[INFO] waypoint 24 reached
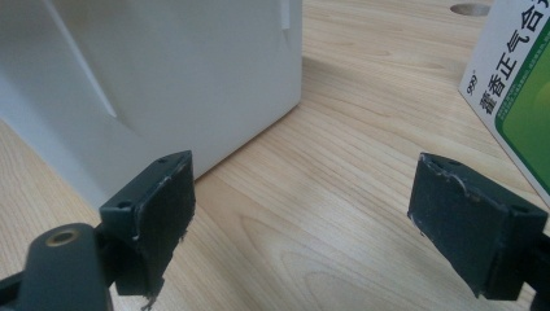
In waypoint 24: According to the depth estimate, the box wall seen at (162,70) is 0.118 meters from the camera.
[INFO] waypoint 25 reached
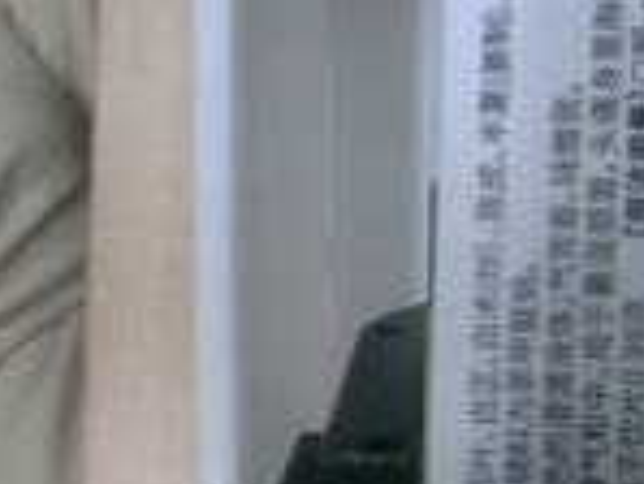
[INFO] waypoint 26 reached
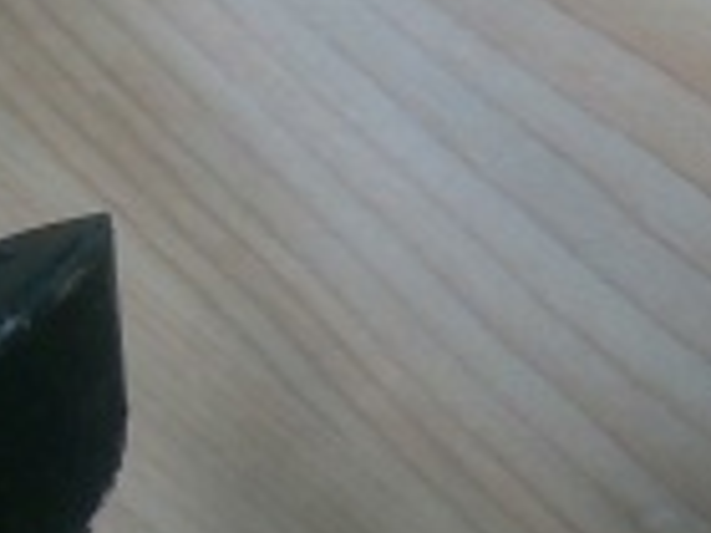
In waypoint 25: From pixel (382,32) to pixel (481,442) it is 0.259 meters.
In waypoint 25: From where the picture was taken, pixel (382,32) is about 0.313 meters away.
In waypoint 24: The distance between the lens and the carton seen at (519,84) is 0.157 meters.
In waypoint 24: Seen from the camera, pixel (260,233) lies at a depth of 0.144 meters.
